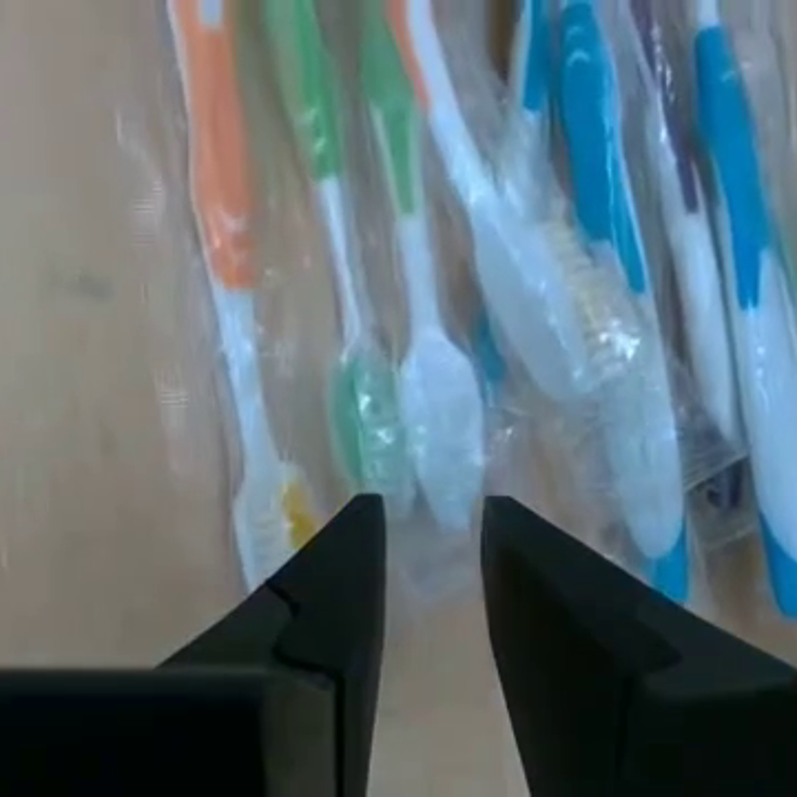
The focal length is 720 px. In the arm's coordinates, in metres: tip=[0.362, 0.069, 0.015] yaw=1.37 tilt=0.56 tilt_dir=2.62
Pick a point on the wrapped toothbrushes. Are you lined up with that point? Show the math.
Wrapped toothbrushes: pixel (435, 532)
Where the gripper would land: (394, 522)
Offset right in the picture ≈ 0.007 m
Offset up in the picture ≈ -0.002 m
Picture right, in the arm's axes = (cos(yaw), sin(yaw)) = (cos(1.37), sin(1.37)) = (0.199, 0.980)
Picture up, in the arm's axes = (-sin(yaw), cos(yaw)) = (-0.980, 0.199)
Move = offset right × picture right + offset up × picture up = 0.007 × (0.199, 0.980) + (-0.002) × (-0.980, 0.199) = (0.003, 0.006) m
Goal = tip + move = (0.362, 0.069) + (0.003, 0.006) = (0.365, 0.075) m
Length of the move = √(0.003² + 0.006²) = 0.007 m
Lined up (within 0.02 m)? 0.007 < 0.02, so yes
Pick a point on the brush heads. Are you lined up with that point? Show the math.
Brush heads: pixel (421, 421)
Where the gripper would land: (394, 522)
Offset right in the picture ≈ 0.004 m
Offset up in the picture ≈ 0.019 m
Picture right, in the arm's axes = (cos(yaw), sin(yaw)) = (cos(1.37), sin(1.37)) = (0.199, 0.980)
Picture up, in the arm's axes = (-sin(yaw), cos(yaw)) = (-0.980, 0.199)
Move = offset right × picture right + offset up × picture up = 0.004 × (0.199, 0.980) + 0.019 × (-0.980, 0.199) = (-0.018, 0.008) m
Goal = tip + move = (0.362, 0.069) + (-0.018, 0.008) = (0.344, 0.077) m
Length of the move = √((-0.018)² + 0.008²) = 0.01970 m
Lined up (within 0.02 m)? 0.01970 < 0.02, so yes
